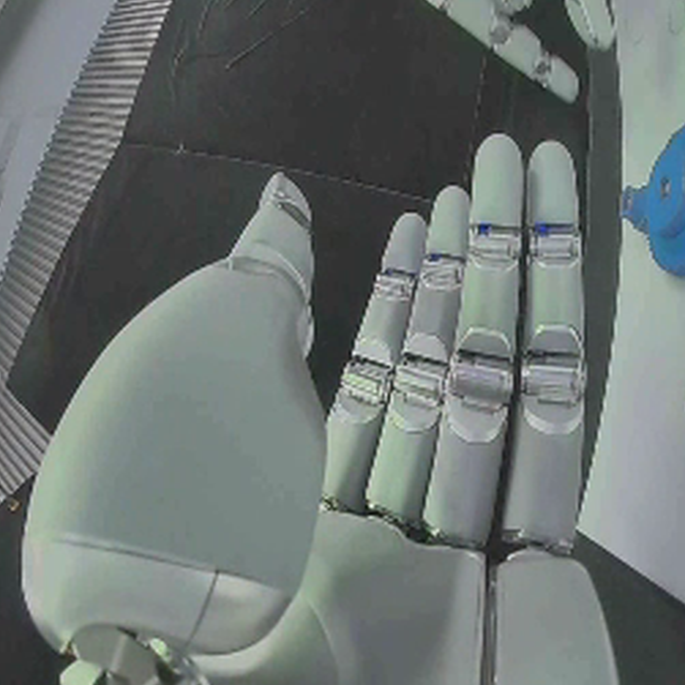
Q: Which one is less deep in the scene, the spot at [405, 192] or the spot at [214, 105]? Tell me briefly.
A: The nearer one is the spot at [405, 192].
Q: Is the spot at [20, 94] more than 50 cm from where the picture was taken? True or false?
A: True.
Q: Is the camera closer to the spot at [536, 121] than to the spot at [102, 181]? True or false?
A: True.
Q: Tell which is farther away: the spot at [53, 323] or the spot at [45, 246]. Tell me briefly.
A: The spot at [45, 246] is deeper.
Q: Please compute the straight-line distance between the spot at [536, 121] and the spot at [53, 323]. Tell me briefly.
A: Looks like 135.6 cm.
